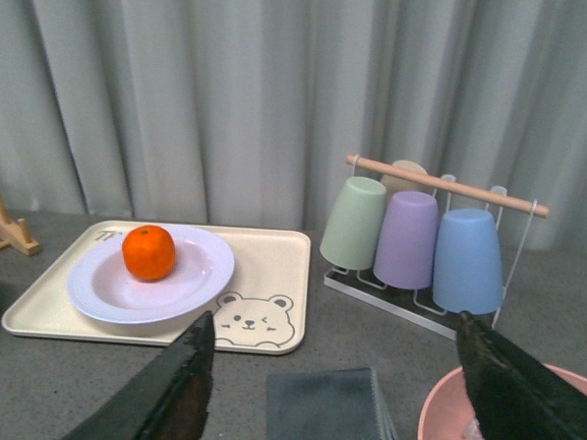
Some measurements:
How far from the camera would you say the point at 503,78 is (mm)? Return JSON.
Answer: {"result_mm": 607}
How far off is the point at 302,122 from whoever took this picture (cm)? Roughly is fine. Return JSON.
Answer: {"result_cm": 66}
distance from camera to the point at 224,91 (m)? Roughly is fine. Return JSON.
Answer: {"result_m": 0.64}
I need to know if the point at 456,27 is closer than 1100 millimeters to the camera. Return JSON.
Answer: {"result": true}
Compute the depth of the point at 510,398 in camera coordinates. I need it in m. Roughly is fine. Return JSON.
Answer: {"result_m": 0.08}
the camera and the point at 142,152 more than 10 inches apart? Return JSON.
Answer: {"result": true}
